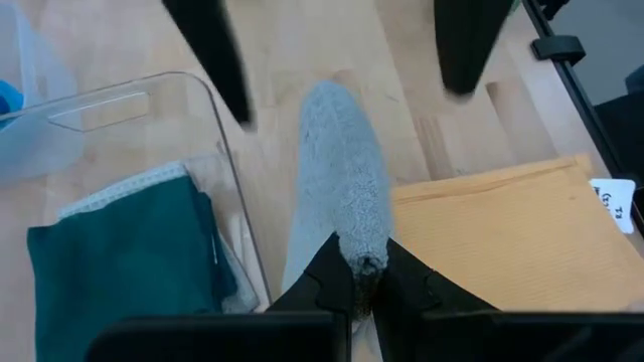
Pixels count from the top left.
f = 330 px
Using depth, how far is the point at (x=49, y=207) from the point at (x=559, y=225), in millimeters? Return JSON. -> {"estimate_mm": 469}
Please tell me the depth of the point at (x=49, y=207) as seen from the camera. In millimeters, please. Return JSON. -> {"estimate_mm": 309}
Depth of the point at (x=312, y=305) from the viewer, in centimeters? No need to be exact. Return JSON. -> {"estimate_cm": 6}
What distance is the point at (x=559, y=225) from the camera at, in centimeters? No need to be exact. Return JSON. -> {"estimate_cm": 28}
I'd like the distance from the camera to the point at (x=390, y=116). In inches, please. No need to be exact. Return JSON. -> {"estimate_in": 14}
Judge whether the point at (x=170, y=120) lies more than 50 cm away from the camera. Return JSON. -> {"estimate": false}
